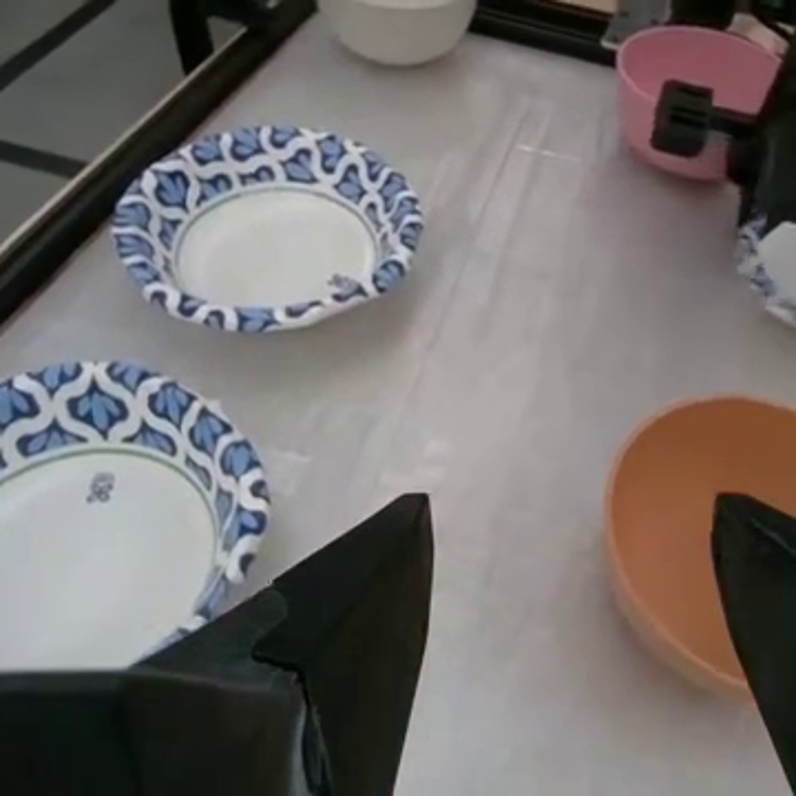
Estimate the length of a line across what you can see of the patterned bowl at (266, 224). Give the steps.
True size ≈ 19.3 cm
Opposite edges: (118, 249), (418, 206)
Size in the image = √((418 − 118)² + (249 − 206)²) = 303 px
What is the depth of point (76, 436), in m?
0.387
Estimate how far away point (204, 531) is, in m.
0.373
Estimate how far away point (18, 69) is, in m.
2.081
